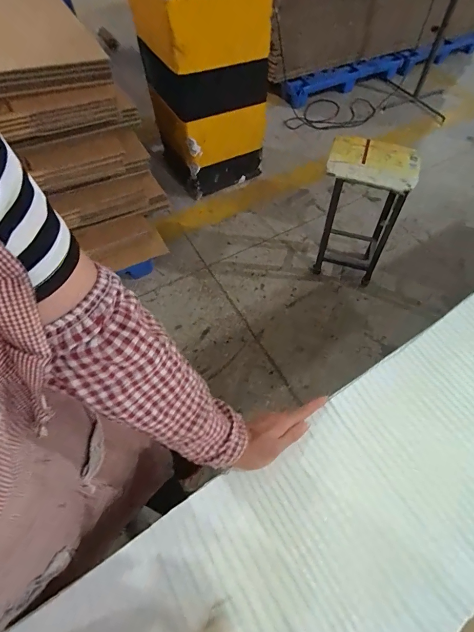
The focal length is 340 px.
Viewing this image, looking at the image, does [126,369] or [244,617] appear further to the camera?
[244,617]

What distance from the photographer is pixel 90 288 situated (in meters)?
0.265

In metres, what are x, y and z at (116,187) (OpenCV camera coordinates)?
(-0.487, -0.535, 1.467)

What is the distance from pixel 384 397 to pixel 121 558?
0.414 m

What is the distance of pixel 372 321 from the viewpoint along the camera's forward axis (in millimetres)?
1446

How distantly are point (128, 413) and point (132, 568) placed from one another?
239 millimetres

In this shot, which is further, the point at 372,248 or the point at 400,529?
the point at 372,248

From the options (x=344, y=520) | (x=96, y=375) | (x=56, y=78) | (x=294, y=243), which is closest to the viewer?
(x=96, y=375)

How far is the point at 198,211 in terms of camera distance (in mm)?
1977

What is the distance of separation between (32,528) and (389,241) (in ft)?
5.900

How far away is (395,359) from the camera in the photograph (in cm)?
55.8

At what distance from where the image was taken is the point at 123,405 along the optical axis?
1.025 feet

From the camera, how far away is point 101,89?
1178 millimetres

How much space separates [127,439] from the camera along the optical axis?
0.595 metres

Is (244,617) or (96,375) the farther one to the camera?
(244,617)

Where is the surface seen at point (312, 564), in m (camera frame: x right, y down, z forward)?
(0.094, 0.299, 0.414)

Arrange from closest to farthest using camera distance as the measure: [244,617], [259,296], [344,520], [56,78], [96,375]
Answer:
[96,375], [244,617], [344,520], [56,78], [259,296]

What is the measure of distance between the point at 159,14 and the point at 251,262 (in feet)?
3.370

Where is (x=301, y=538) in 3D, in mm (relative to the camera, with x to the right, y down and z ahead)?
(84, 277, 429)

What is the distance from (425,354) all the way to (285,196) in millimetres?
1681

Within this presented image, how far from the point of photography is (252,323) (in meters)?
1.492

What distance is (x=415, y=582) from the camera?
0.404m

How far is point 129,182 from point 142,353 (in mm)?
1372
